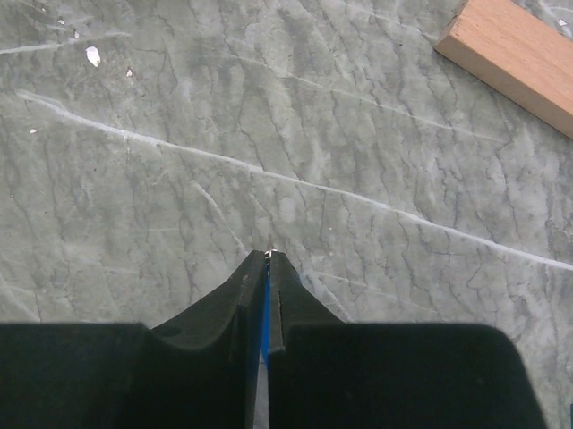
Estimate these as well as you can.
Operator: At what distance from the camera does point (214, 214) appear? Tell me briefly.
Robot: Measured from the camera, point (214, 214) is 0.157 metres away.
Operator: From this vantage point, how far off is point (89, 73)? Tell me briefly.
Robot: The picture puts point (89, 73) at a depth of 0.152 metres.
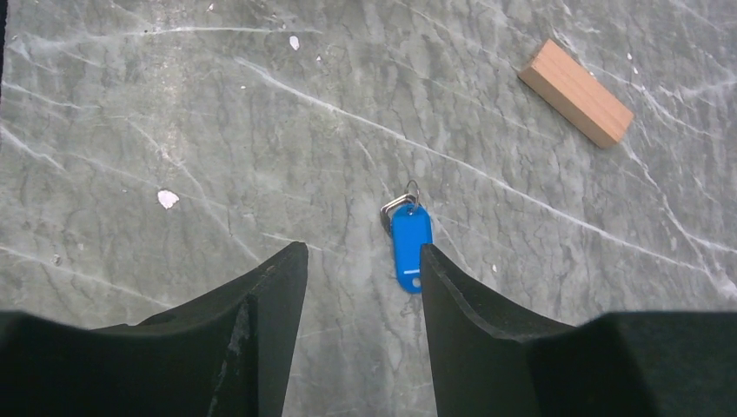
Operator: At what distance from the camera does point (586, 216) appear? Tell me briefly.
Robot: Measured from the camera, point (586, 216) is 0.240 metres away.
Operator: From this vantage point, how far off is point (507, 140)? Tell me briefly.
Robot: The picture puts point (507, 140) at a depth of 0.232 metres.
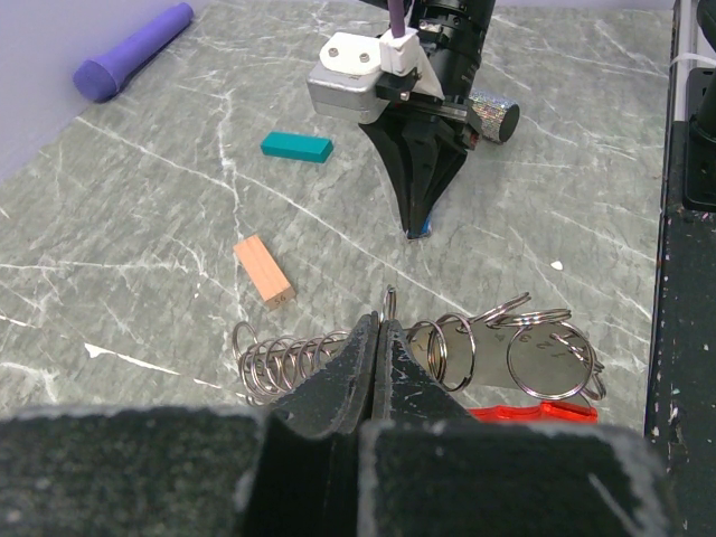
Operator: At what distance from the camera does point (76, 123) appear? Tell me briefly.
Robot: Measured from the camera, point (76, 123) is 0.661 metres away.
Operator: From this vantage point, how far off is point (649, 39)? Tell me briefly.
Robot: The picture puts point (649, 39) at a depth of 0.533 metres.
